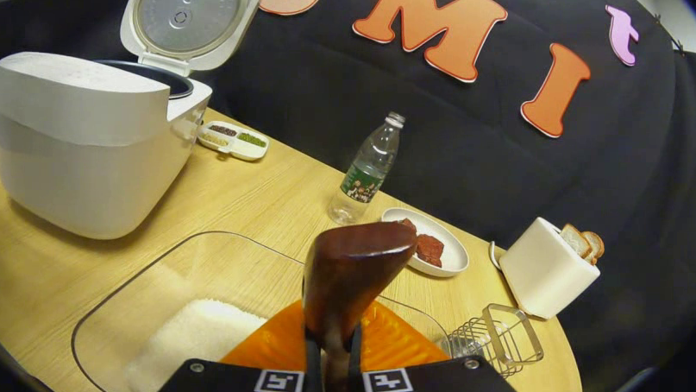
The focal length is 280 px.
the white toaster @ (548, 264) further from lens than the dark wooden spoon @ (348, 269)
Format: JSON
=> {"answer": true}
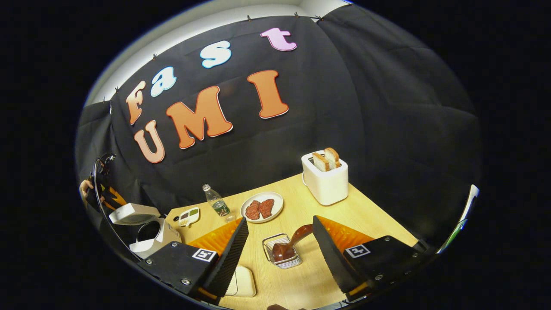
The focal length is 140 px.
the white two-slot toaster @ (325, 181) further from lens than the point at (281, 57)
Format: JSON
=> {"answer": false}
